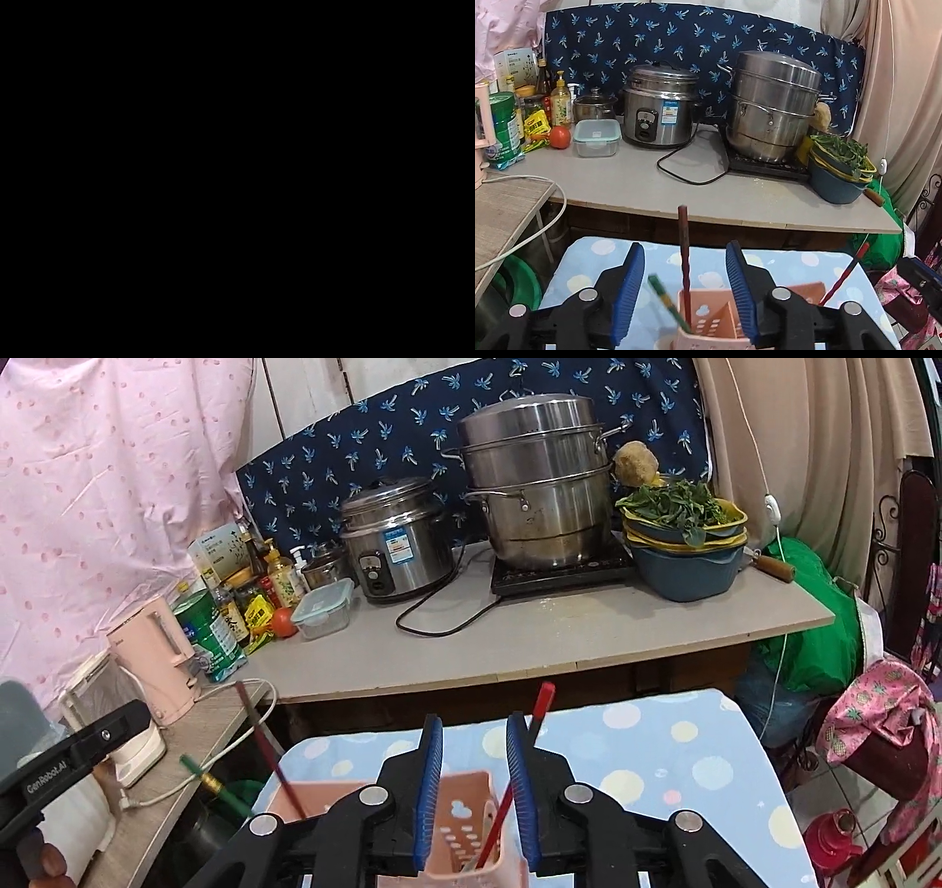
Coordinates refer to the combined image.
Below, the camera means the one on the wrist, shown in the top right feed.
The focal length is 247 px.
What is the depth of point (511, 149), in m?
0.589
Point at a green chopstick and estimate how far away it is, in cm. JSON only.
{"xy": [668, 302], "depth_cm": 18.2}
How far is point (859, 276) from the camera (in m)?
0.448
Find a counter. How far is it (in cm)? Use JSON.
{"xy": [724, 198], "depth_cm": 61.5}
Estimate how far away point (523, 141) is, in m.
0.730
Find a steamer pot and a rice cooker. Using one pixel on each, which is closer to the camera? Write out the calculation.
Steamer pot: pixel (772, 106), depth ~ 63.3 cm
Rice cooker: pixel (658, 110), depth ~ 72.6 cm
Comparison: 63.3 < 72.6
Closer to the camera: steamer pot
